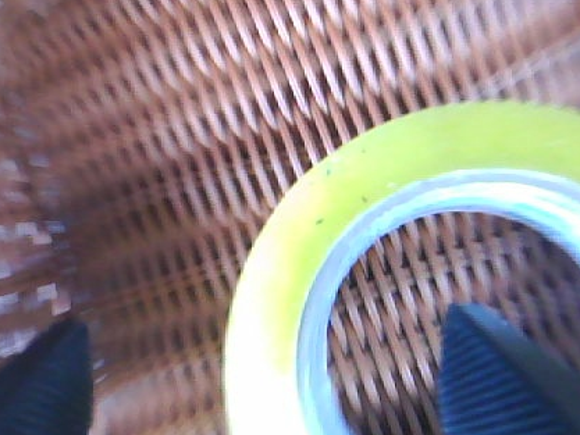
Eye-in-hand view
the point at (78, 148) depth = 21.6 cm.
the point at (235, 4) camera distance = 20.9 cm.
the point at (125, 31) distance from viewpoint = 21.5 cm.
